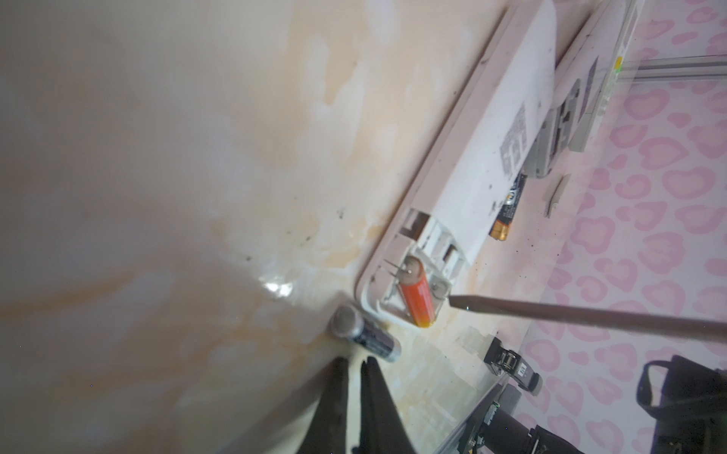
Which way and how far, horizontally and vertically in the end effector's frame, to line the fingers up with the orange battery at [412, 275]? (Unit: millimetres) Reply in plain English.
To center the orange battery at [412, 275] on the tool axis, the gripper moves 21 millimetres right and 36 millimetres up.
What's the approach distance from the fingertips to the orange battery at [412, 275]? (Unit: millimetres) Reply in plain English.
The forward distance from the fingertips along the tool axis to the orange battery at [412, 275] is 8 millimetres.
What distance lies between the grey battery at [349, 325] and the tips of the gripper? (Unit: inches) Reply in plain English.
From the fingertips, the distance to the grey battery at [349, 325] comes to 1.0 inches.
